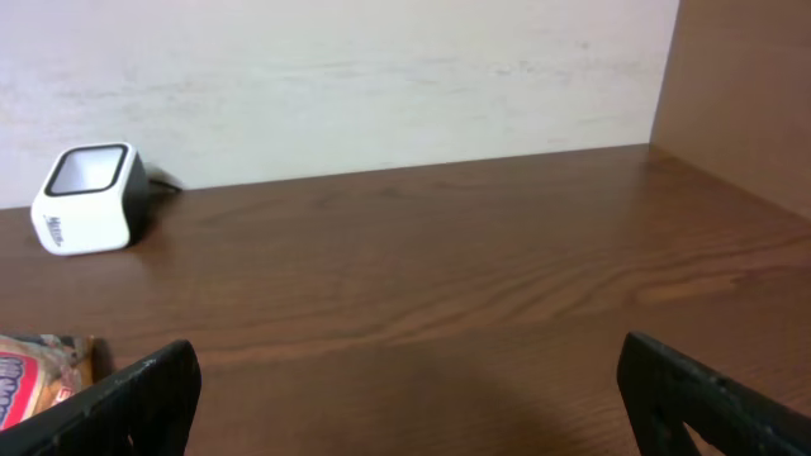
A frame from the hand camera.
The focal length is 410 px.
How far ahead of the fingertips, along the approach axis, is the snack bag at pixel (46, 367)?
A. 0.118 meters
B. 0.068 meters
A. 0.118 meters

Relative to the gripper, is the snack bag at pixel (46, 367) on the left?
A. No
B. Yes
B. Yes

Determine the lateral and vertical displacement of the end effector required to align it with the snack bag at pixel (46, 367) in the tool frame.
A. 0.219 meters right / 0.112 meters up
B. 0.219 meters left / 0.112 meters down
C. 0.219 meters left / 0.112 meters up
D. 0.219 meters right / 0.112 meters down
B. 0.219 meters left / 0.112 meters down

